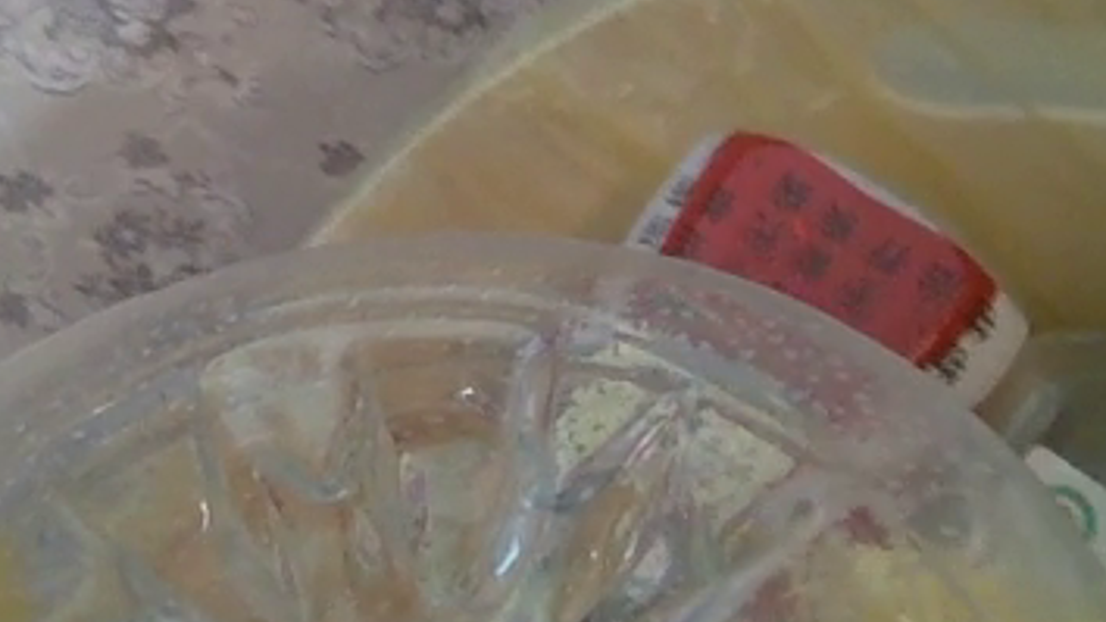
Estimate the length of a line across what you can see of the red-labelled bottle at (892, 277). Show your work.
True span ~ 6.4 cm
Edges: (675, 175), (1026, 340)
Span in the image = sqrt((1026 - 675)**2 + (340 - 175)**2) = 388 px
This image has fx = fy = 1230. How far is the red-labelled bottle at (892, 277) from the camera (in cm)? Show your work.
Depth = focal length * true span / span in the image = 1230 * 6.4 / 388 = 20.3 cm
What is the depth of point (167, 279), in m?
0.342
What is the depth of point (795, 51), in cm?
24.1
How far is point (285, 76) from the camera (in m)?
0.331
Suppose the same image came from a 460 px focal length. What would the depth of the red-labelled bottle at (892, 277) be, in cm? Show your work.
Depth = focal length * true span / span in the image = 460 * 6.4 / 388 = 7.6 cm
